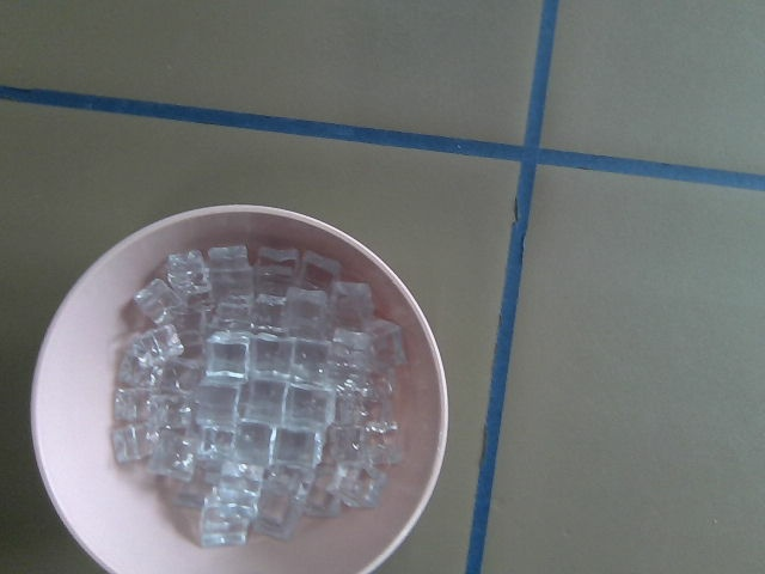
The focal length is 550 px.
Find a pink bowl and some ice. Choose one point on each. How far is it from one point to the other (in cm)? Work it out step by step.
Pink bowl: at (112, 507), depth ≈ 29.7 cm
Ice: at (158, 301), depth ≈ 31.1 cm
Gap in the image plane ≈ 11.2 cm
Depth gap = 31.1 − 29.7 = 1.4 cm
Total distance = √(gap in the image plane² + depth gap²) = √(11.2² + 1.4²) = 11.3 cm
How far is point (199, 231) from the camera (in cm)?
28.5
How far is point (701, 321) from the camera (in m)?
0.36
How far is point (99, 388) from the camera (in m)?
0.31
